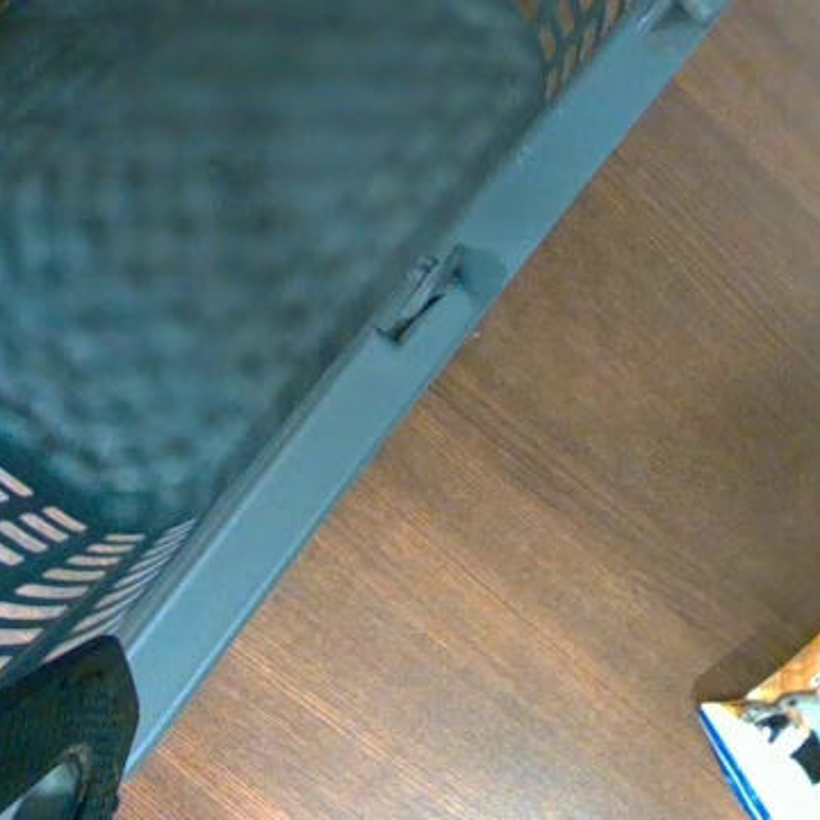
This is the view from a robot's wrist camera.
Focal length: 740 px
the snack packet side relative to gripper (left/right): right
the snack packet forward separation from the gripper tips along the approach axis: 22.7 cm
